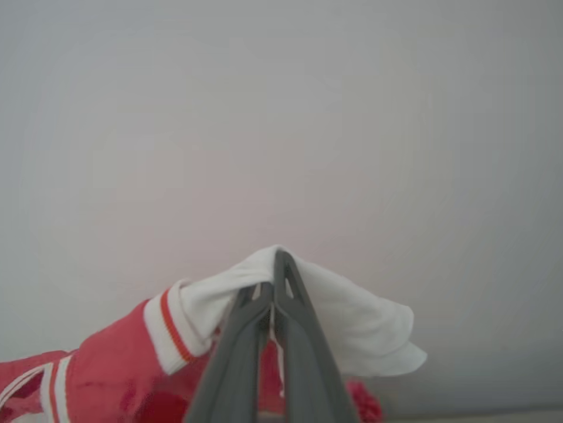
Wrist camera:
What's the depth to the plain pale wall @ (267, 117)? 11.8 inches.
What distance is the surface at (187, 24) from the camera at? 11.5 inches.
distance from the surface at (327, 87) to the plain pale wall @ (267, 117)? 2.6 inches.
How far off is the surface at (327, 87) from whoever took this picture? 11.2 inches.
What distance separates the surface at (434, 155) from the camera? 11.7 inches.
